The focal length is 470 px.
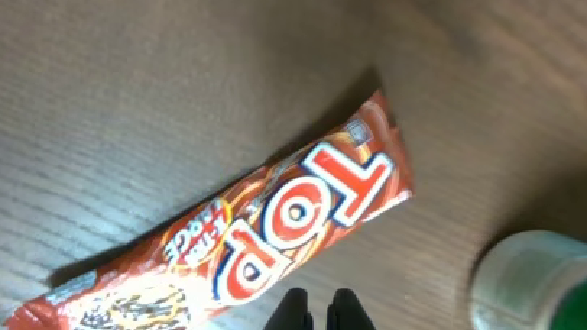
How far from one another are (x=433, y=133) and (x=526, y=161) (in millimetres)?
52

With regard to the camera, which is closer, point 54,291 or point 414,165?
point 54,291

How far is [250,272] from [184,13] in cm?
11.3

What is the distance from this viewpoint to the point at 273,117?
210 millimetres

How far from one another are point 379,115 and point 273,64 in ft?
0.170

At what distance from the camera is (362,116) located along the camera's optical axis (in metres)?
0.201

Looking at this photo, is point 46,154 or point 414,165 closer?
point 46,154

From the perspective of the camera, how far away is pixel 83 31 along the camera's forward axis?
197 mm

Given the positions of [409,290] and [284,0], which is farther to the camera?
[409,290]

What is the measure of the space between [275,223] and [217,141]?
4.5 centimetres

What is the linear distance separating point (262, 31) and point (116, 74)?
0.212 feet

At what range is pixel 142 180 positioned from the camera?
0.206 m

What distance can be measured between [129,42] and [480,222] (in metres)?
0.182

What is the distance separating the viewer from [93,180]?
0.203 metres

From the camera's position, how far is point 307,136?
213mm

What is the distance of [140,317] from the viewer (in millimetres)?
197

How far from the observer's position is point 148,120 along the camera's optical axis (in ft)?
0.668

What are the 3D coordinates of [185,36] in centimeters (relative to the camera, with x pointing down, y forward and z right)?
(-5.5, 20.2, -4.6)

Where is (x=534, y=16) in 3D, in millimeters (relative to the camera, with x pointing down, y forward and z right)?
(-72, 221, 118)

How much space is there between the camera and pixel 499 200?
228 millimetres

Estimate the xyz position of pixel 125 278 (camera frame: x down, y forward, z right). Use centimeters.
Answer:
(4.5, 19.2, -6.7)
